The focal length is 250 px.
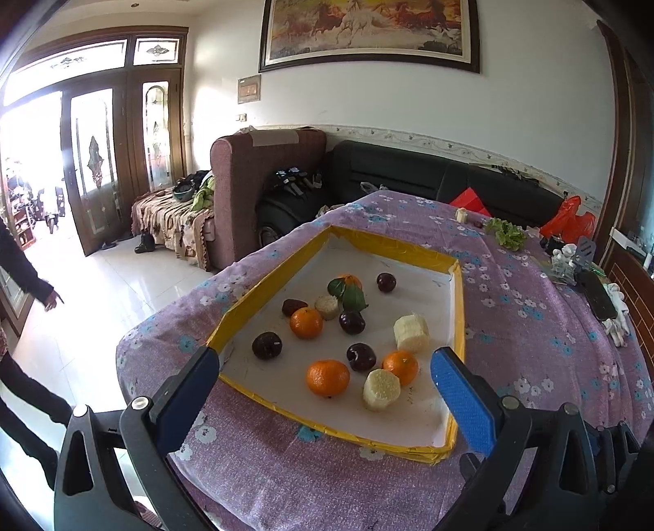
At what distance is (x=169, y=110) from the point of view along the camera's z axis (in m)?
2.157

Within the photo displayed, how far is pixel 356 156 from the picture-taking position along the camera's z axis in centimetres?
161.8

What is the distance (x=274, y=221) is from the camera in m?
1.437

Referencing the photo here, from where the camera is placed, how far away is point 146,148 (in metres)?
2.140

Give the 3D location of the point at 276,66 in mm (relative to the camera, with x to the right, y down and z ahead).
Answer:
(-449, -1885, 1663)

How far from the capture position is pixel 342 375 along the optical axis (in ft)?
0.658

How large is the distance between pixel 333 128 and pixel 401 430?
209.3 cm

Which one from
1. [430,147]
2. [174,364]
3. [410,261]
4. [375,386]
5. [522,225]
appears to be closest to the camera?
[375,386]

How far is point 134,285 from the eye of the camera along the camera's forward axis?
1488mm

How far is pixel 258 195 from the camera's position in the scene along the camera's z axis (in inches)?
55.96

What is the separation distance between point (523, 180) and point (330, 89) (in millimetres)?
1616

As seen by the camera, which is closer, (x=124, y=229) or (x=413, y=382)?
(x=413, y=382)

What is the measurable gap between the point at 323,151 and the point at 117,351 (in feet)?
6.556

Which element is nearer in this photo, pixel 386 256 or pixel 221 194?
pixel 386 256

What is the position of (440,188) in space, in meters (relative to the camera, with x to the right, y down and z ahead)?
(0.722, -0.546, 1.395)

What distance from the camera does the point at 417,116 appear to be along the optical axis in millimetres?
1468

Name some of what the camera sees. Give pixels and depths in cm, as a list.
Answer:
- purple flowered cloth (531, 326): 29.1 cm
- shallow white tray (229, 322): 23.7 cm

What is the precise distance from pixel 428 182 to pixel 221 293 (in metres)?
1.513
